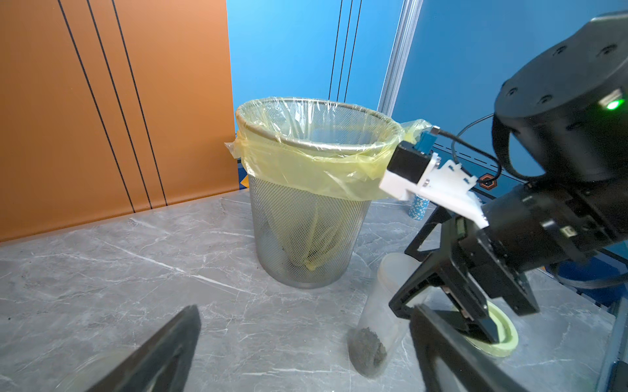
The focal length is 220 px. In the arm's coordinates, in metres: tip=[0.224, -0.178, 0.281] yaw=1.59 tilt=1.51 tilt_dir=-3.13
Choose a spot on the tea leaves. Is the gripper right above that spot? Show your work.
Tea leaves: at (367, 346)
Where the gripper would land: below the image
Error right in the image: about 0.105 m
Error up in the image: about 0.096 m
Image right, in the arm's axes = (cos(yaw), sin(yaw)) = (cos(1.59), sin(1.59)) = (-0.019, 1.000)
Image up, in the arm's axes = (-sin(yaw), cos(yaw)) = (-1.000, -0.019)
Move = error right * image right + error up * image up = 0.105 * (-0.019, 1.000) + 0.096 * (-1.000, -0.019) = (-0.098, 0.103) m
New position = tip + move = (0.224, -0.178) + (-0.098, 0.103) = (0.126, -0.075) m
Length of the move = sqrt((-0.098)^2 + 0.103^2) = 0.142 m
Lined up (within 0.02 m)? 0.142 >= 0.02, so no
